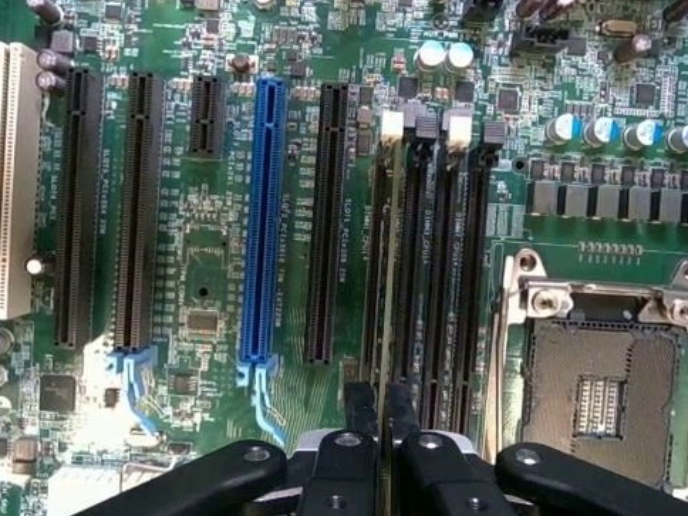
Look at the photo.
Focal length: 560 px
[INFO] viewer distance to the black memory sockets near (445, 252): 182 mm
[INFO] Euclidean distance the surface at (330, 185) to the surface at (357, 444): 88 mm
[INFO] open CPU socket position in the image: (603, 377)
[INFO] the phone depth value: no phone in view
